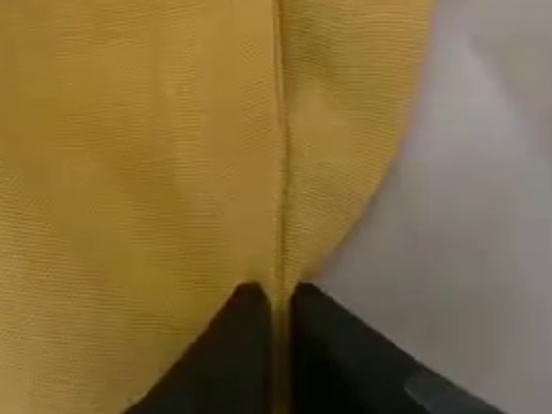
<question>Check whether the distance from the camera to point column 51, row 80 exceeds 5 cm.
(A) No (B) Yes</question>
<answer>B</answer>
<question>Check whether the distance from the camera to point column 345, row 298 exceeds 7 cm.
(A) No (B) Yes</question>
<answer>B</answer>
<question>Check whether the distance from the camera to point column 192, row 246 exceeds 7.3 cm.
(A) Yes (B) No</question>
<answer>A</answer>
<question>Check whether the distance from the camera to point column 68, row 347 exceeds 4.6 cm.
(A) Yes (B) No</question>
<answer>A</answer>
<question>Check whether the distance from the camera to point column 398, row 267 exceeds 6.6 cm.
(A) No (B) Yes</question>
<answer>B</answer>
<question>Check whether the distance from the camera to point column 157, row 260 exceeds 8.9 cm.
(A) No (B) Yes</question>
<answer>B</answer>
